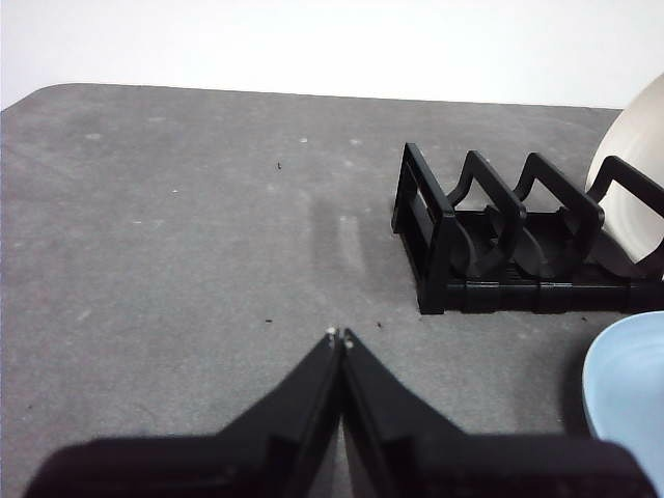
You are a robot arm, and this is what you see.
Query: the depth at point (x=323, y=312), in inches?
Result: Point (x=323, y=312) sits about 12.3 inches away.
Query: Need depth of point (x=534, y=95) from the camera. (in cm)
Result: That's 77.6 centimeters.
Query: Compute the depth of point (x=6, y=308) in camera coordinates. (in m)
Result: Close to 0.293 meters.
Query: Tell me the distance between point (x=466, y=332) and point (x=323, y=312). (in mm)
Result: I get 94 millimeters.
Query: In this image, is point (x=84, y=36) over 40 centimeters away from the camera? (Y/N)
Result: Y
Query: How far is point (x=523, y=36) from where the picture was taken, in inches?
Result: Roughly 28.5 inches.
